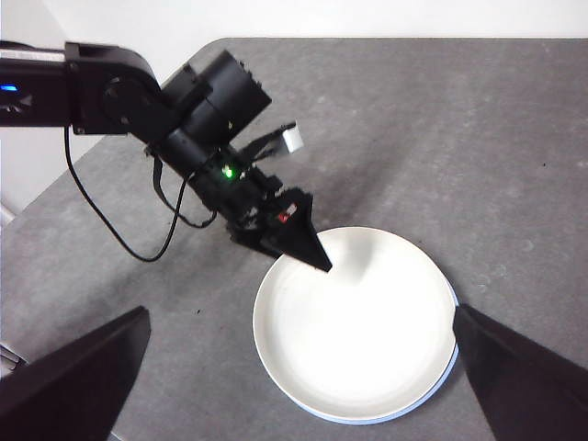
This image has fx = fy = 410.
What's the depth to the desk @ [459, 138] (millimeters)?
It's roughly 567 millimeters from the lens.
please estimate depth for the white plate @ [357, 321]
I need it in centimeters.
Estimated at 43.6 centimeters.
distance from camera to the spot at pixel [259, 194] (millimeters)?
It's roughly 363 millimeters from the lens.
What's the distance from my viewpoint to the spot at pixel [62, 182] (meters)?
Roughly 0.781 meters.
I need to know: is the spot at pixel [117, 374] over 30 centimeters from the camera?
No.
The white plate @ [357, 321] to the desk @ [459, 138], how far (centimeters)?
Close to 29.9 centimeters.
